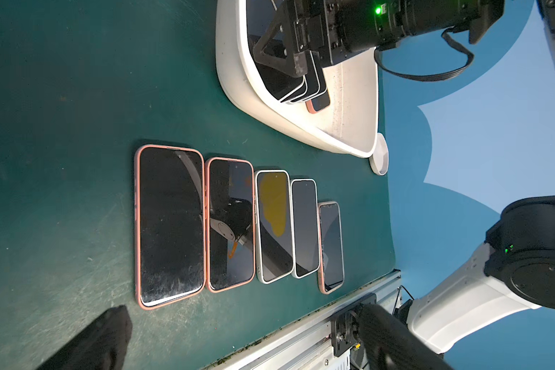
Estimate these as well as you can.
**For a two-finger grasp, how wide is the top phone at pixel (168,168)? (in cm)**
around 7.0 centimeters

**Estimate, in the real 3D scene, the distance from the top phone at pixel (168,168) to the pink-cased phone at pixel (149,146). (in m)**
around 0.028 meters

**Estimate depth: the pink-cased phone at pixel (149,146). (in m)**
around 0.234 meters

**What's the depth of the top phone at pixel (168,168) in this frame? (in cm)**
around 24.6 centimeters

